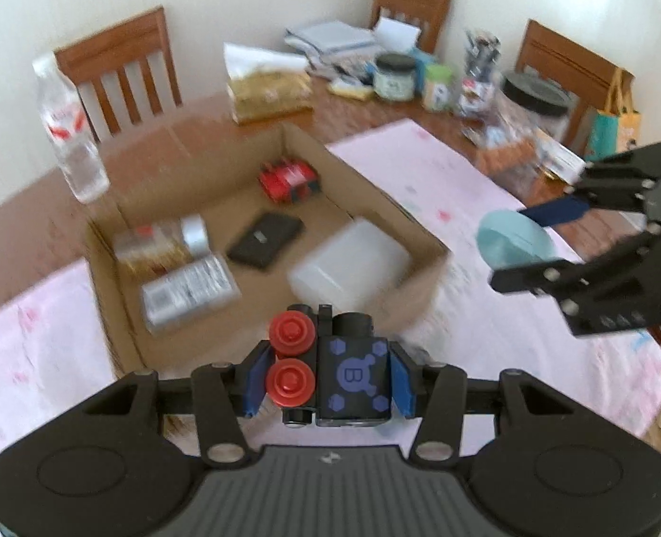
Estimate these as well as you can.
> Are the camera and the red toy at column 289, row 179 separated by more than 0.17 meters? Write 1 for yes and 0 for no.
1
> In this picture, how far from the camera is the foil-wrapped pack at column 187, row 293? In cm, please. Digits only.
29.0
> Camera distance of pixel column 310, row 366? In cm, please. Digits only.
13.5
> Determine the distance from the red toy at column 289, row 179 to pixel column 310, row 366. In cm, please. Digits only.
26.5
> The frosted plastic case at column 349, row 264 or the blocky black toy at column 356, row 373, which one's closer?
blocky black toy
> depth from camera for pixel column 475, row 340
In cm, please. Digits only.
29.4
